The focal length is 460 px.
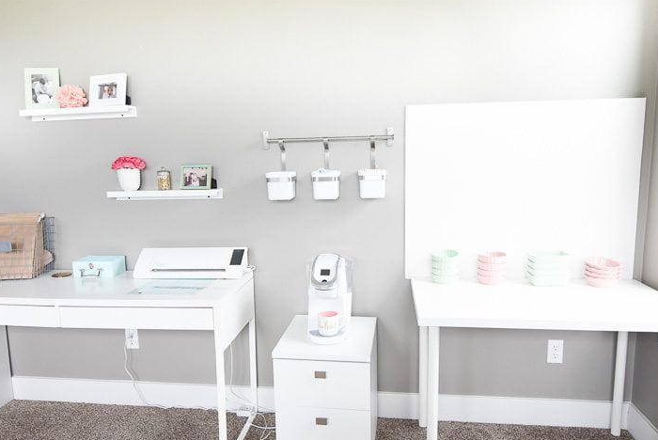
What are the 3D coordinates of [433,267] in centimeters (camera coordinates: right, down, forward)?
(48, 22, 211)

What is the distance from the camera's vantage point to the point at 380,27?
83.8 inches

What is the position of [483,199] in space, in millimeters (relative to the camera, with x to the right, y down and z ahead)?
(719, -93, 2161)

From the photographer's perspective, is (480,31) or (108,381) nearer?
(480,31)

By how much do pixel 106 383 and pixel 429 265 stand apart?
1.85 meters

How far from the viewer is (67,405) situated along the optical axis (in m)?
2.51

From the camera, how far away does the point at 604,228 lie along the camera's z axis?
2.11 m

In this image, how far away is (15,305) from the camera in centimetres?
196

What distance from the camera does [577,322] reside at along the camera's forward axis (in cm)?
158

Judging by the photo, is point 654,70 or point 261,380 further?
point 261,380

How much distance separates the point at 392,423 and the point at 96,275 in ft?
5.38

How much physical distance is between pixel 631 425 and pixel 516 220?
1.10 m

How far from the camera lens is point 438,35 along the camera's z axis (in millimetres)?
2104

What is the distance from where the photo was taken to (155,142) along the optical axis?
2.34m

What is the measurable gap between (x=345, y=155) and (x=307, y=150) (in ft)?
0.60

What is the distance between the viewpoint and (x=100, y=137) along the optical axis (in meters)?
2.39

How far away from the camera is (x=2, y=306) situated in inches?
77.5

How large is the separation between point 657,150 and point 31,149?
302 centimetres

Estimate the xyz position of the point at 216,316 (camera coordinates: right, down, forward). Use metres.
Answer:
(-0.45, 0.39, 1.85)

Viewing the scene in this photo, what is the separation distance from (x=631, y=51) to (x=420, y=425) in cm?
195
